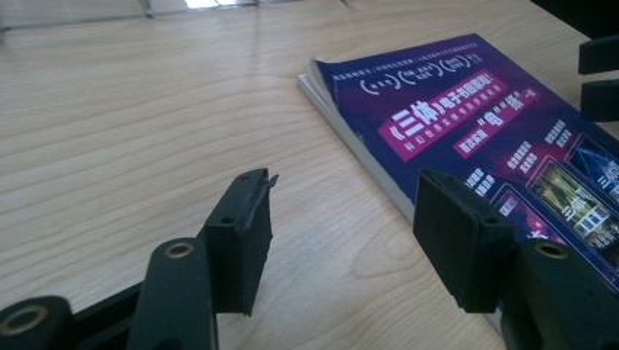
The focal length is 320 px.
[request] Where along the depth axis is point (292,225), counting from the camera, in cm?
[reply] ~14.4 centimeters.
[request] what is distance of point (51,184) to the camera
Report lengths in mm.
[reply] ~133 millimeters.
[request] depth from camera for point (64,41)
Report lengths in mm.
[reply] ~181 millimeters.
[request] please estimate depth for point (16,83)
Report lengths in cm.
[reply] ~15.8 centimeters.
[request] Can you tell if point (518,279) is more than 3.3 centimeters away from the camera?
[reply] Yes.
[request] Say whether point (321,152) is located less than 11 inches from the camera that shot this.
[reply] Yes.
